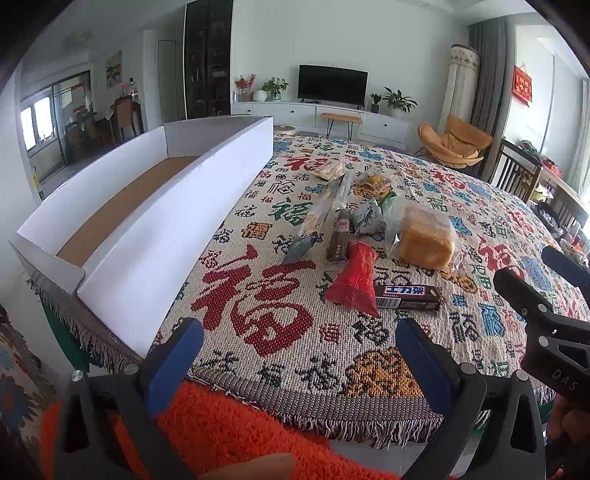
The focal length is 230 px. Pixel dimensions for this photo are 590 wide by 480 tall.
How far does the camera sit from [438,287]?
0.233 metres

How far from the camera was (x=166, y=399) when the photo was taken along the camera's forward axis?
6.1cm

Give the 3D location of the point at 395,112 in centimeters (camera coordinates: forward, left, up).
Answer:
(223.1, -120.7, 174.6)

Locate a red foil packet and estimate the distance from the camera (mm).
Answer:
(356, 281), 177 mm

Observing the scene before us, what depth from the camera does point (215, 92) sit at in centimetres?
243.1

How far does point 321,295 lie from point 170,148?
1.794 feet

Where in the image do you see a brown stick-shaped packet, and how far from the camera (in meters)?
(340, 240), 0.259 meters

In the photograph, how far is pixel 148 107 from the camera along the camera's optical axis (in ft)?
8.933

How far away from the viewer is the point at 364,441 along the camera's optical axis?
0.129 metres

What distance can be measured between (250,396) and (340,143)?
67.1 centimetres

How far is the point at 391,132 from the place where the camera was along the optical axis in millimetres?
2355

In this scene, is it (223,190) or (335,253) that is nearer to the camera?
(335,253)

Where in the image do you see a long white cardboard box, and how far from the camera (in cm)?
[177, 229], 19.3 cm

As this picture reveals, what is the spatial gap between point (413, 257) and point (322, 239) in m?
0.116

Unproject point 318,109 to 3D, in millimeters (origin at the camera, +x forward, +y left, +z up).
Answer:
(2383, -246, 1774)

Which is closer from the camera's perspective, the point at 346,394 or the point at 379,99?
the point at 346,394

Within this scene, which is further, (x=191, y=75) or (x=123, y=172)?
(x=191, y=75)

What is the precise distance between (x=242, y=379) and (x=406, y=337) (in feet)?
0.412

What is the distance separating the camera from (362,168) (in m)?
0.482

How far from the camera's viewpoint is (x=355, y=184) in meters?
0.412

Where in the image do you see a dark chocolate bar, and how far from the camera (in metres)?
(408, 296), 0.200 metres
